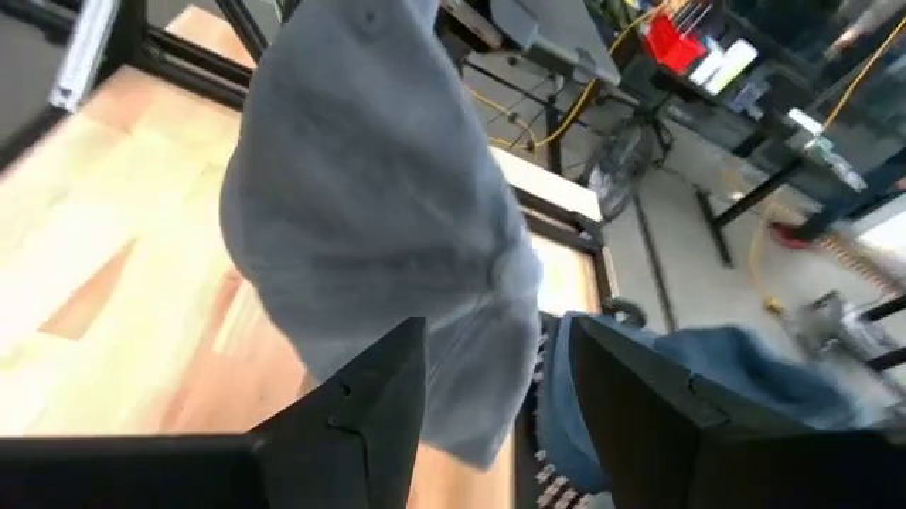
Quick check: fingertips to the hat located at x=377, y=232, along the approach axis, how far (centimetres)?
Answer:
3.3 centimetres.
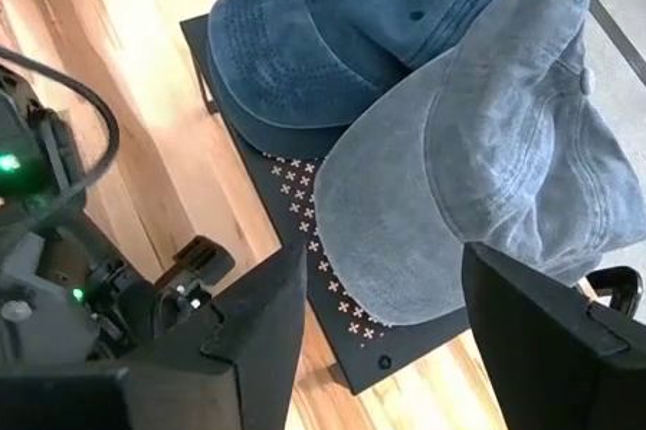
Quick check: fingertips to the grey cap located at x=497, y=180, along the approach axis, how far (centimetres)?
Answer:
14.3 centimetres.
